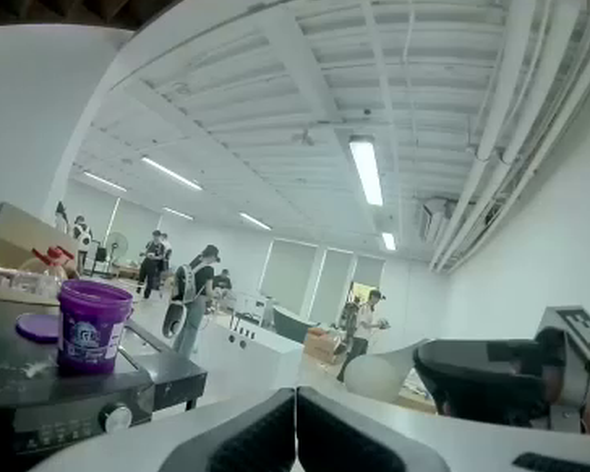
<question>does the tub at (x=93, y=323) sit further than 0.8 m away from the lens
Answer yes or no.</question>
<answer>No</answer>
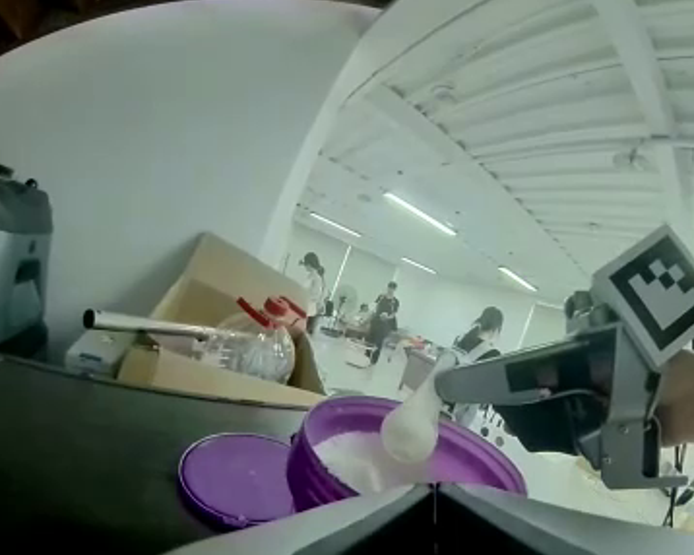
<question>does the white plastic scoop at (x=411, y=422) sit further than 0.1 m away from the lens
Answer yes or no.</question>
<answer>Yes</answer>
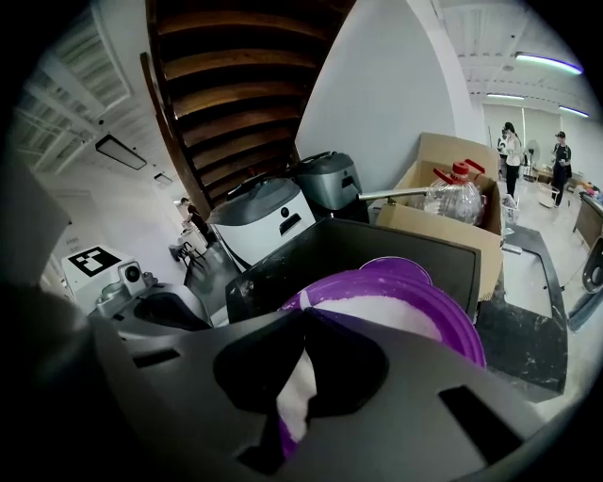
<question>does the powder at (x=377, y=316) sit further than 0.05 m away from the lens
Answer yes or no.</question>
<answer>Yes</answer>
